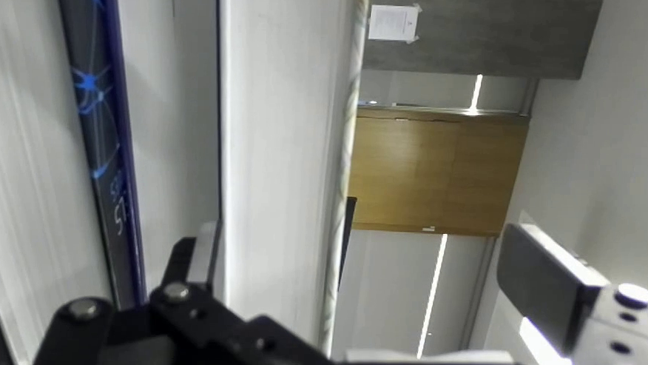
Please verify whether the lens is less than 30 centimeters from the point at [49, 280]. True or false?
True.
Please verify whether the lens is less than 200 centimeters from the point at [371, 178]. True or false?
False.
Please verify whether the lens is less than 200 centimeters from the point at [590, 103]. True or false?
False.
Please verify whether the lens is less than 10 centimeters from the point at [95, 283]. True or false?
False.
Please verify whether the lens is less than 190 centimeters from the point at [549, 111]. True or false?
False.
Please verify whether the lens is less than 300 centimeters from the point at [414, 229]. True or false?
False.
